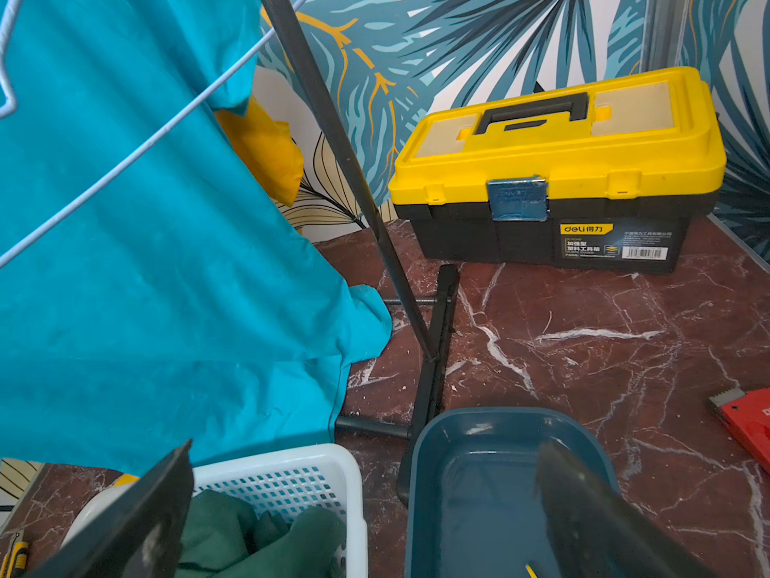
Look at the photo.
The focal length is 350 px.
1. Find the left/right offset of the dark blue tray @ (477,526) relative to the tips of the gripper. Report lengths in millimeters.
Close to 107mm to the right.
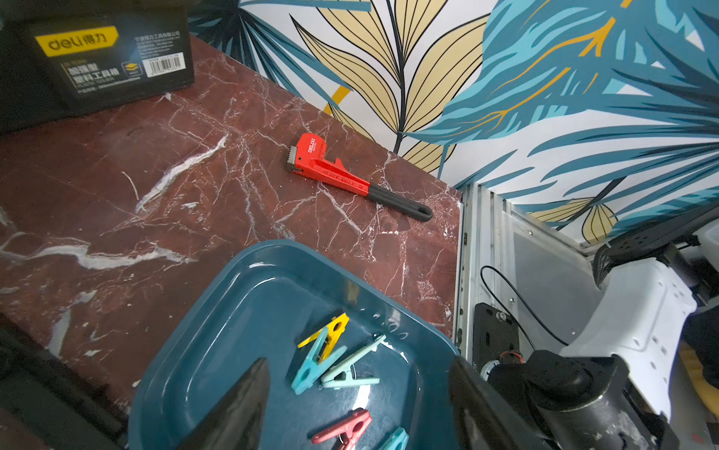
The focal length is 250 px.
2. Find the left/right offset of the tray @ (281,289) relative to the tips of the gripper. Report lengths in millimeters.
Close to 81mm to the left.
